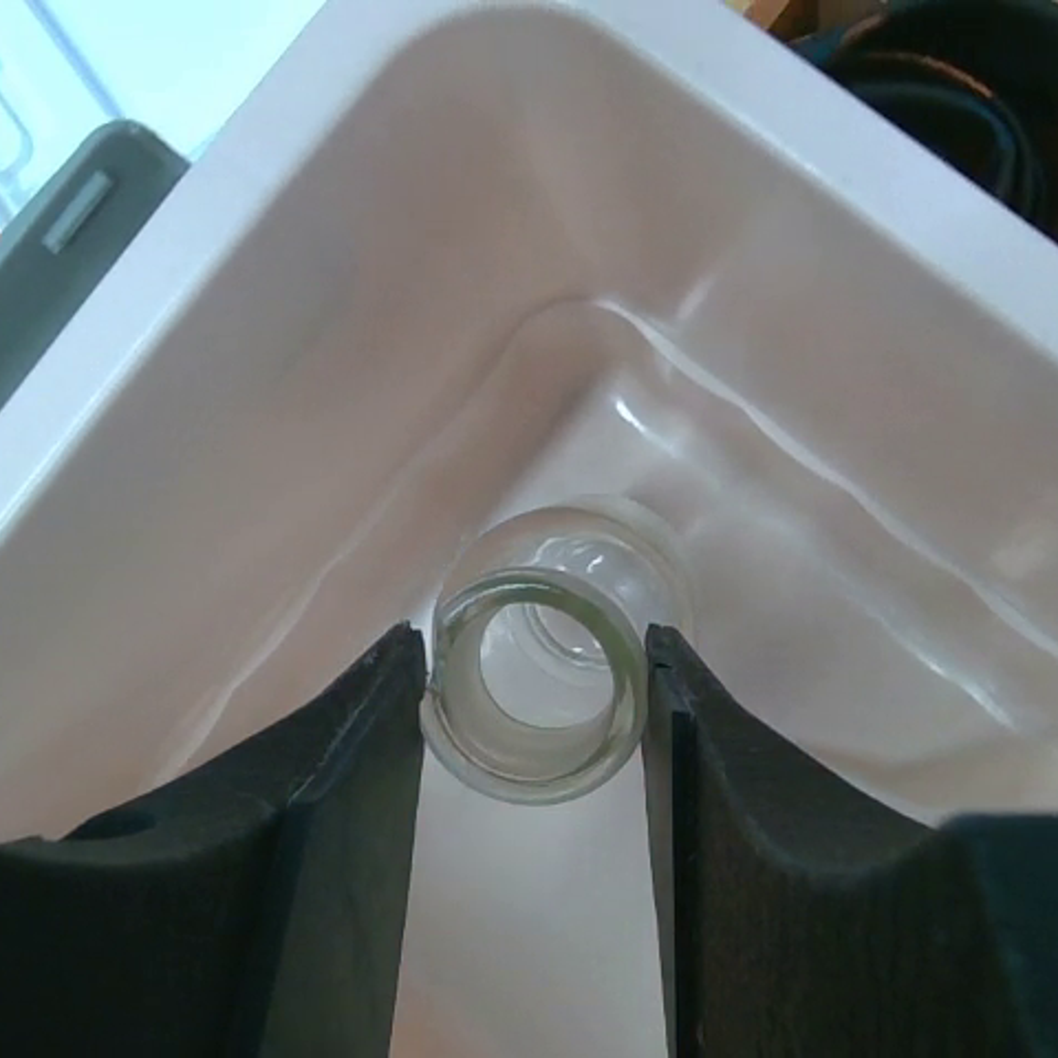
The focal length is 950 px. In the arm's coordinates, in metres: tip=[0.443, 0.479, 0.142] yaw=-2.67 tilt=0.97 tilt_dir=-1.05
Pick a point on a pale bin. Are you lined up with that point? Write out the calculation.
Pale bin: pixel (884, 287)
Going straight down, the gripper lands at: (584, 637)
Offset right in the picture ≈ 0.050 m
Offset up in the picture ≈ 0.049 m
Picture right, in the arm's axes = (cos(yaw), sin(yaw)) = (cos(-2.67), sin(-2.67)) = (-0.891, -0.454)
Picture up, in the arm's axes = (-sin(yaw), cos(yaw)) = (0.454, -0.891)
Move = offset right × picture right + offset up × picture up = 0.050 × (-0.891, -0.454) + 0.049 × (0.454, -0.891) = (-0.022, -0.066) m
Target = tip + move = (0.443, 0.479) + (-0.022, -0.066) = (0.421, 0.413) m
Distance to move = √((-0.022)² + (-0.066)²) = 0.070 m
Lined up (within 0.02 m)? 0.070 ≥ 0.02, so no
